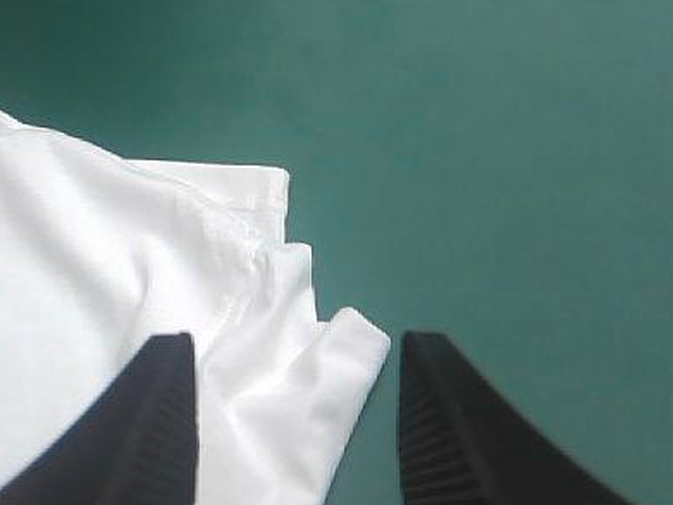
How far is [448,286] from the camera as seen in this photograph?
0.393 m

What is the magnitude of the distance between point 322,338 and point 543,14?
0.241 m

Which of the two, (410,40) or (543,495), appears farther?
(410,40)

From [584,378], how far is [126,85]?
10.47 inches

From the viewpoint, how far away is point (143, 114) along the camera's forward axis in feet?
1.418

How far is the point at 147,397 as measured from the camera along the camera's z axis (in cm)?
9.8

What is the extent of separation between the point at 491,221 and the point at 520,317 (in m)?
0.050

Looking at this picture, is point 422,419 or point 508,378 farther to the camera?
point 508,378

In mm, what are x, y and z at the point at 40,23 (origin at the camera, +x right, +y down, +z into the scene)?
(-166, -128, 460)

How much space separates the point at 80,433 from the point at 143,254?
305 mm

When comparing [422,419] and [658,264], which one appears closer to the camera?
[422,419]

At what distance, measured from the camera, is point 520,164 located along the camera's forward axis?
430mm

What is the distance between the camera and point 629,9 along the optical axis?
49.1cm

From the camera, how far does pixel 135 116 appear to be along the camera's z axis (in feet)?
1.414

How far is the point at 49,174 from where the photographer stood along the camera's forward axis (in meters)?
0.406

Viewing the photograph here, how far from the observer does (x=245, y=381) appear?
0.364 m

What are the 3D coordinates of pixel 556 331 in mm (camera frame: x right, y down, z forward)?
(96, 34, 386)

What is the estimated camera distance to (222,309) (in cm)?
37.9

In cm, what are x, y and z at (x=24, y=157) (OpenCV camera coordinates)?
(-15.4, -4.6, 41.0)

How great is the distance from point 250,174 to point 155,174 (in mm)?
47

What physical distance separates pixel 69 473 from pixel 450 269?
324 mm
